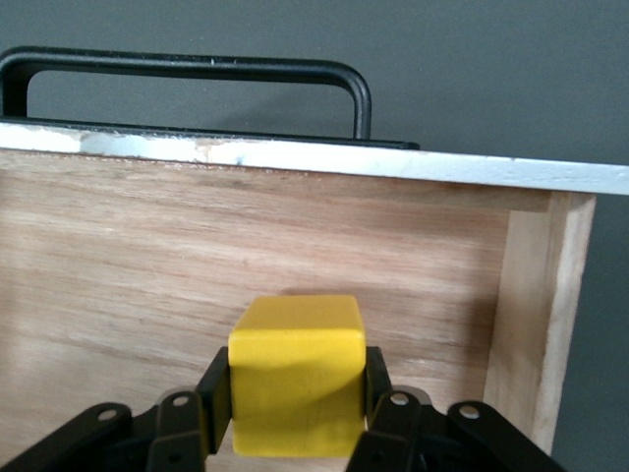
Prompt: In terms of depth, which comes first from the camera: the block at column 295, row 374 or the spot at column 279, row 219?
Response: the block at column 295, row 374

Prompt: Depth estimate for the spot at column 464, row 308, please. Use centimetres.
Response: 19.1 cm

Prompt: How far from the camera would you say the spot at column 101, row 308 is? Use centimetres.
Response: 20.6 cm

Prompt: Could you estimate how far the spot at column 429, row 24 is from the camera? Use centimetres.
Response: 26.4 cm

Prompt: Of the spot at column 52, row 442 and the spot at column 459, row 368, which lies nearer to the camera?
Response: the spot at column 52, row 442

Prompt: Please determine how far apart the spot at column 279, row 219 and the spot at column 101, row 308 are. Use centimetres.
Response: 11.1 cm

